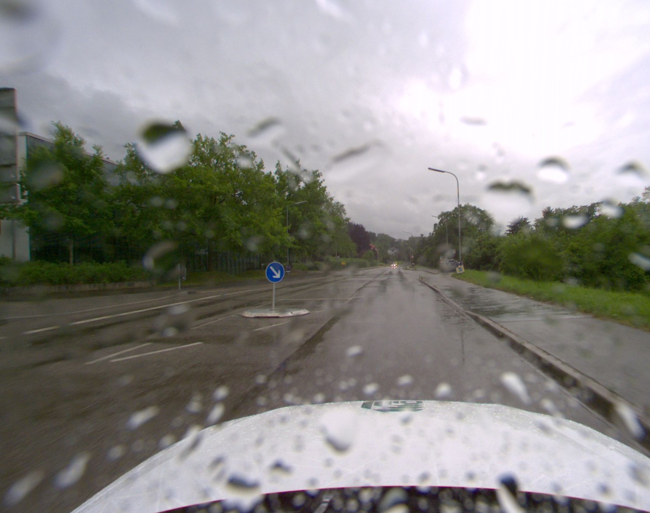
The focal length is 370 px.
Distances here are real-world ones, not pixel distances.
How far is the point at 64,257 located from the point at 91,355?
2691 centimetres

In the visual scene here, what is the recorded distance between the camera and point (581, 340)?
5.40 m

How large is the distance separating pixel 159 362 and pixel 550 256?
26624mm

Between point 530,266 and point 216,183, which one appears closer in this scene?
point 530,266

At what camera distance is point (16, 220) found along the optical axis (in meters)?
27.6

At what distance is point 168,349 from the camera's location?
7178mm

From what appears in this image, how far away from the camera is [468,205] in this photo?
6955cm

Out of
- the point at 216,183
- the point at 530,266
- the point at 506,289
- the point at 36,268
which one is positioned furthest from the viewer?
the point at 216,183

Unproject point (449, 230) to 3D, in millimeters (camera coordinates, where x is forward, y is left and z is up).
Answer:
(70007, -24689, 5022)

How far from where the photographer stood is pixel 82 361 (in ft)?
21.6

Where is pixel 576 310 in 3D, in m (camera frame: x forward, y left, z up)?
(8.18, -6.10, -1.29)

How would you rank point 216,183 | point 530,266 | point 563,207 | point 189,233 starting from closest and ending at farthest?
point 530,266 < point 216,183 < point 189,233 < point 563,207

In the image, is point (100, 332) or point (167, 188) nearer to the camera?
point (100, 332)

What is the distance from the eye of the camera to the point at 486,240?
43554mm

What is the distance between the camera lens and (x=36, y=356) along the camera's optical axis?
7.14m

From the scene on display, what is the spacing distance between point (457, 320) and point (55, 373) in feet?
24.8

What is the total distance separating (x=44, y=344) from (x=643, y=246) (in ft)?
99.3

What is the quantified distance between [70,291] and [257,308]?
17.1m

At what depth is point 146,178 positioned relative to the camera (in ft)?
107

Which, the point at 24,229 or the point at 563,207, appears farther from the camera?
the point at 563,207

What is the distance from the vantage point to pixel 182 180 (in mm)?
27657

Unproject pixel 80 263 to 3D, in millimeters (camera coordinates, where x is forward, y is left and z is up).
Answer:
(26075, 14625, -434)

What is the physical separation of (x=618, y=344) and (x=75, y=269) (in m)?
27.1
